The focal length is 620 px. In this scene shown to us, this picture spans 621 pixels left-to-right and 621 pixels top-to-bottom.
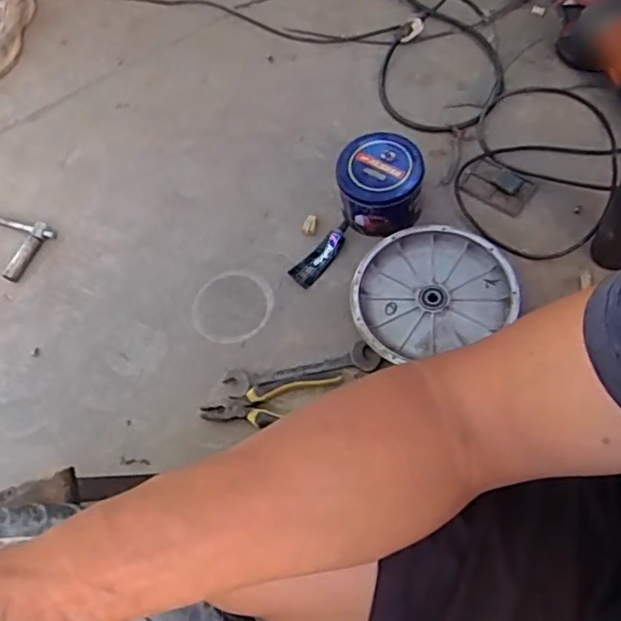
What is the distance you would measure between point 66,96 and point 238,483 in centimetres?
98.2

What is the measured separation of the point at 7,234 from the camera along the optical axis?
98.2cm

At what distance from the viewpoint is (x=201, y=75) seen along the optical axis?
42.98 inches

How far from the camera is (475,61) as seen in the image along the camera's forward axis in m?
0.986

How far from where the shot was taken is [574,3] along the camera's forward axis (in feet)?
3.139

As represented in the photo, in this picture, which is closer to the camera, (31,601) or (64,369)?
(31,601)

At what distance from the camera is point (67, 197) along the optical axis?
1.008 m

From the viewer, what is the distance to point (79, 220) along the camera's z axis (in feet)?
3.243

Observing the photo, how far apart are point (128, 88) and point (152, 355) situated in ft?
1.722

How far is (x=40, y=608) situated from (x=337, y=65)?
0.951 m

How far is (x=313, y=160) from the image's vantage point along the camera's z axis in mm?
981

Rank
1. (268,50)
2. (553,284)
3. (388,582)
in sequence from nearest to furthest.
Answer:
1. (388,582)
2. (553,284)
3. (268,50)

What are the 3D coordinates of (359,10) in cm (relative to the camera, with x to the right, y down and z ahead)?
(8.3, -51.3, 106.4)

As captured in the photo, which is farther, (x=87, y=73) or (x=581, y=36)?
(x=87, y=73)

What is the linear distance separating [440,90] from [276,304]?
17.12 inches

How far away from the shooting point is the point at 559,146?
89.6cm

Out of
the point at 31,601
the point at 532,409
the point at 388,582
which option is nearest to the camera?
the point at 31,601

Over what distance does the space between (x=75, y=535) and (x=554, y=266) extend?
707 millimetres

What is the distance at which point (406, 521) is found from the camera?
0.353 meters

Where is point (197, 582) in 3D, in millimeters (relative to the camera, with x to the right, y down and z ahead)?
(-59, 142, 324)

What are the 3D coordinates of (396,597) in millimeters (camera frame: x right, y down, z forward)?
(54, 179, 387)

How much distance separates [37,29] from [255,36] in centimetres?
40.9

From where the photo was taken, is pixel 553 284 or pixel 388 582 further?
pixel 553 284
